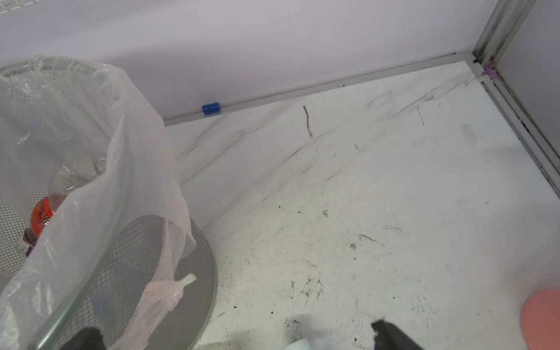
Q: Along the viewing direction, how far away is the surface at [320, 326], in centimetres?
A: 36.4 cm
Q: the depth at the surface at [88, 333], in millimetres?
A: 81 mm
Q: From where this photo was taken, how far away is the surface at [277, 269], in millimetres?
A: 400 mm
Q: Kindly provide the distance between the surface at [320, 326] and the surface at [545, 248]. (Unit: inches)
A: 10.9 in
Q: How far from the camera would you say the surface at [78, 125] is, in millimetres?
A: 263 mm
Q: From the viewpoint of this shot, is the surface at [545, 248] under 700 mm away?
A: yep
